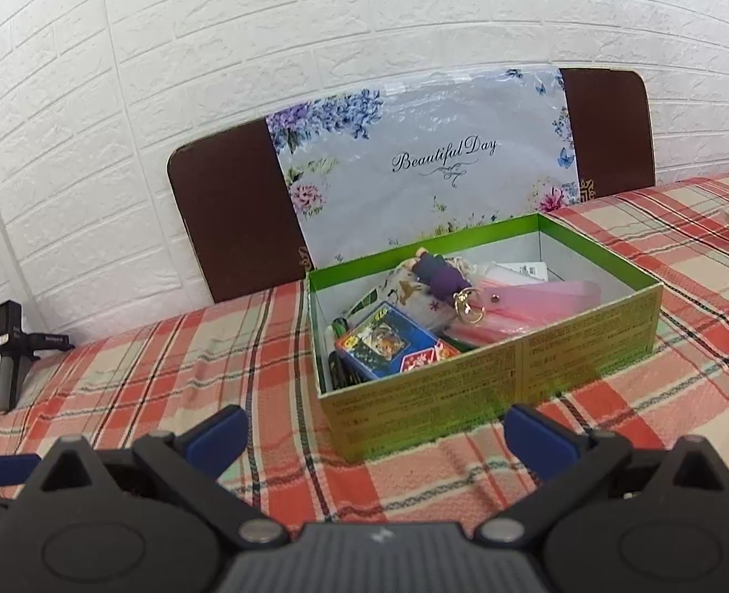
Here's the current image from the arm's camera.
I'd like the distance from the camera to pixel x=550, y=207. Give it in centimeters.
Approximately 64.4 cm.
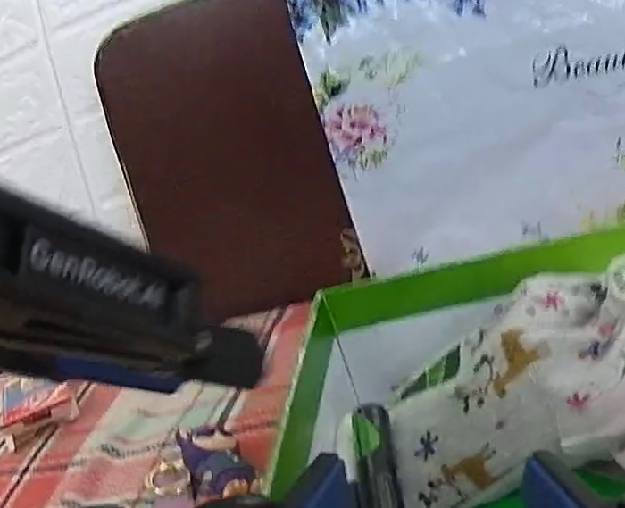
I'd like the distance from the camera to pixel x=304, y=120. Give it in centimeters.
Approximately 48.4 cm.
